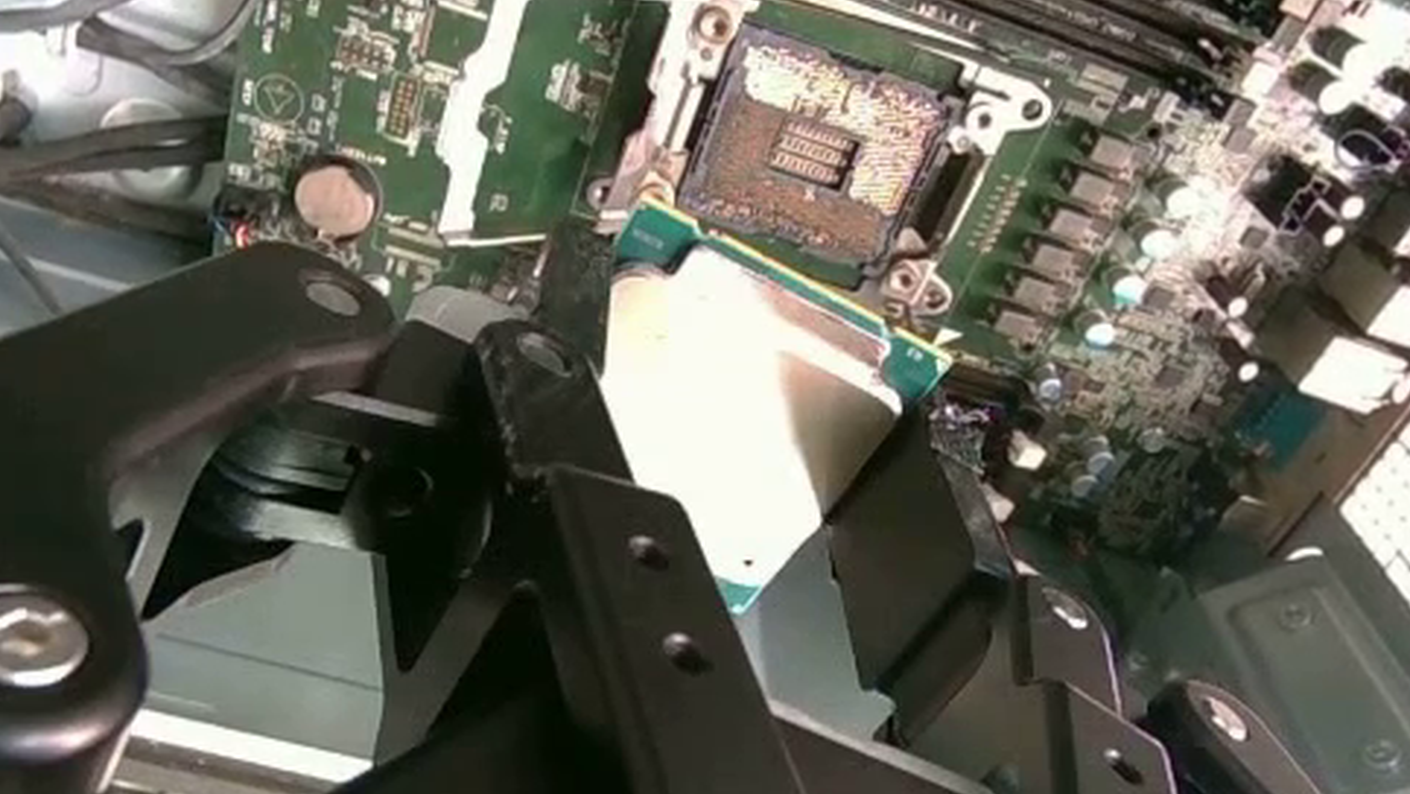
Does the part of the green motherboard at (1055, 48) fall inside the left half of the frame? No.
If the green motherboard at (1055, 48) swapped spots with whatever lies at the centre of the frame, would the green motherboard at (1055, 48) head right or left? Left.
